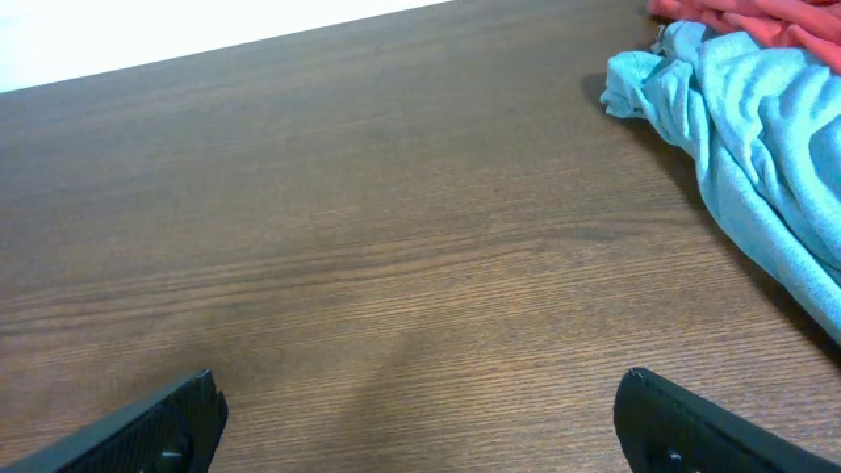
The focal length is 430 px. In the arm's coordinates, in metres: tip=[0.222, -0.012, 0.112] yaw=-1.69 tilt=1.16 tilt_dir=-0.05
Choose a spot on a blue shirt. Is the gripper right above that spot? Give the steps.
Blue shirt: at (756, 145)
Going straight down, the gripper lands: below the image
Gap right in the image ~ 0.189 m
Gap up in the image ~ 0.172 m
Image right, in the arm's axes = (cos(yaw), sin(yaw)) = (cos(-1.69), sin(-1.69)) = (-0.119, -0.993)
Image up, in the arm's axes = (-sin(yaw), cos(yaw)) = (0.993, -0.119)
Move = gap right * image right + gap up * image up = 0.189 * (-0.119, -0.993) + 0.172 * (0.993, -0.119) = (0.148, -0.208) m
New position = tip + move = (0.222, -0.012) + (0.148, -0.208) = (0.370, -0.220) m
Length of the move = sqrt(0.148**2 + (-0.208)**2) = 0.255 m
Lined up (within 0.02 m)? 0.255 >= 0.02, so no
